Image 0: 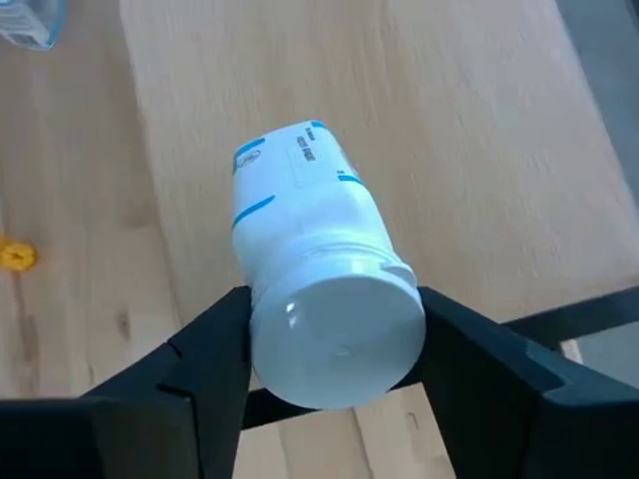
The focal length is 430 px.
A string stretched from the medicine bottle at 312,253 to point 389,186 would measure 9.8 cm.
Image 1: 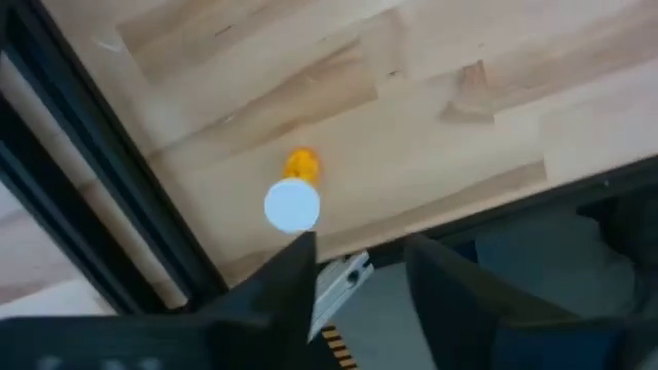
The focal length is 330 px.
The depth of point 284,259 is 8.3 cm.
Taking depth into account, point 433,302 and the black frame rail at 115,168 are 19.8 cm apart.
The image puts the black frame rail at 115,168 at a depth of 19.8 cm.
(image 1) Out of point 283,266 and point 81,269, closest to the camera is point 283,266.
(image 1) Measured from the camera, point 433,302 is 8.3 cm away.
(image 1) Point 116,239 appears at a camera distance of 23.8 cm.
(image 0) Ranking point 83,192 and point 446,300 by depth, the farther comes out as point 83,192.
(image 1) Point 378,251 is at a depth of 24.7 cm.
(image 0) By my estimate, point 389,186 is 18.3 cm from the camera.
